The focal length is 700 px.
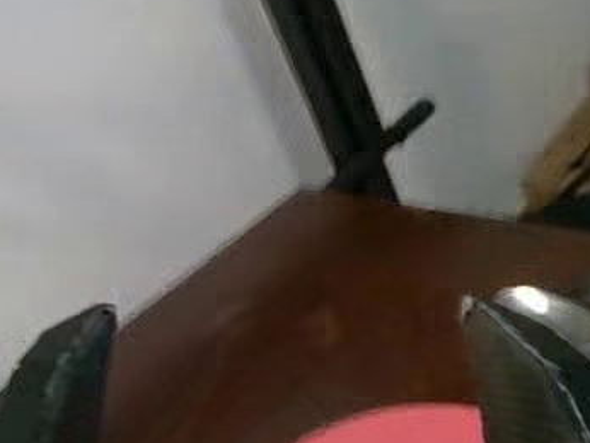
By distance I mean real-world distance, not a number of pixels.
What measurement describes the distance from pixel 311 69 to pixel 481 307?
2.581ft

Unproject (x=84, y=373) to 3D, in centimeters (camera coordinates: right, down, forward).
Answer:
(-2.8, 2.0, 8.8)

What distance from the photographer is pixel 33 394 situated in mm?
78

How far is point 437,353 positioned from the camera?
0.401 metres

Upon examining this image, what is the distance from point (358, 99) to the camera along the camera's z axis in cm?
88.0

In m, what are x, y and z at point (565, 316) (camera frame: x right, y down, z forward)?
(0.140, 0.049, 0.376)

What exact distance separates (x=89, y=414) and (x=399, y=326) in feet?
1.189

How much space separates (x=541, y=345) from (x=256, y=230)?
566 millimetres

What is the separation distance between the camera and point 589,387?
0.270 ft

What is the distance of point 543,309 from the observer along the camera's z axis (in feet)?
1.255

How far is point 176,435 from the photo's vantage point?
42.8 cm

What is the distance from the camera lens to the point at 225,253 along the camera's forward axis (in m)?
0.636

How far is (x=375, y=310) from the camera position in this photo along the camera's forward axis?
0.463 meters

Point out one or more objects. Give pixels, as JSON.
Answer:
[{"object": "silver metal spoon", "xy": [558, 322]}]

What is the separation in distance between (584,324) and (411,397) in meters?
0.095
